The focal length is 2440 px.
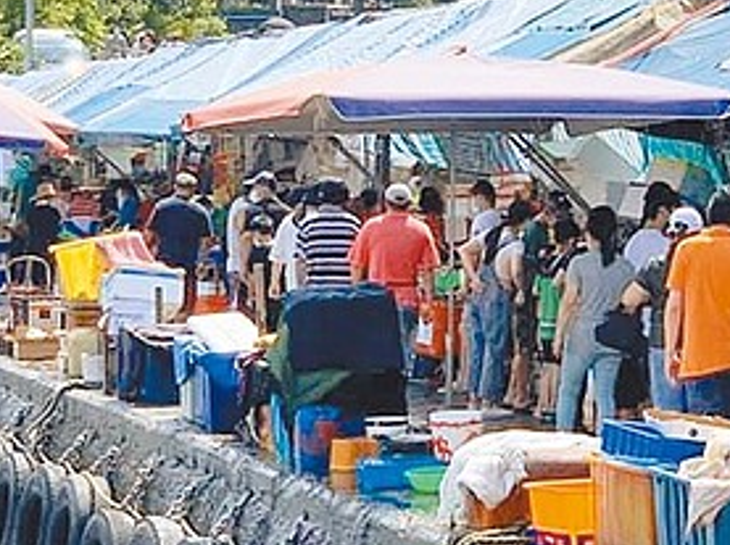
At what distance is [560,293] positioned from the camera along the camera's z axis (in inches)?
627

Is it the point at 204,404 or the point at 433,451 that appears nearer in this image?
the point at 433,451

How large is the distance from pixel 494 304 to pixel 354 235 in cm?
203

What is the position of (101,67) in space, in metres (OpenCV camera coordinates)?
(-3.79, -2.96, 35.00)

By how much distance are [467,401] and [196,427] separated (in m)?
2.18

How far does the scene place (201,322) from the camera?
1663cm

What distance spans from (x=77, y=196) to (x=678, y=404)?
1929 centimetres

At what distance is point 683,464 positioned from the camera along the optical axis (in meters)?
9.70

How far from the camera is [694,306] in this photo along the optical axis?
1224cm

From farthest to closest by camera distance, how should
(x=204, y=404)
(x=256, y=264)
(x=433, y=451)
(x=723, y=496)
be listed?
(x=256, y=264), (x=204, y=404), (x=433, y=451), (x=723, y=496)

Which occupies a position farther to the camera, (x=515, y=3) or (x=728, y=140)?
(x=515, y=3)

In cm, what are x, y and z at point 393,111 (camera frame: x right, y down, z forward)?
(16, -89, 1355)

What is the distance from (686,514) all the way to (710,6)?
781cm

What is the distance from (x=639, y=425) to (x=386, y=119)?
348 centimetres

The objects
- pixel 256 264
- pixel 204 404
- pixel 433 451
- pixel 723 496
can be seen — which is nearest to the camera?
pixel 723 496

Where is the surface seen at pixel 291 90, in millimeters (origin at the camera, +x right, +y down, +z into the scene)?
(-446, -1098, 14698)

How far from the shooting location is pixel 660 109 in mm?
13456

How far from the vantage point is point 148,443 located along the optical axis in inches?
651

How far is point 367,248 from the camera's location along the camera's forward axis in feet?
58.0

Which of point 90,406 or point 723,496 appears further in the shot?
point 90,406

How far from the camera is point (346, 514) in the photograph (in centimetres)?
1283

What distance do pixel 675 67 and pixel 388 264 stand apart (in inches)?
122

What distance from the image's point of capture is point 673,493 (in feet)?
31.4
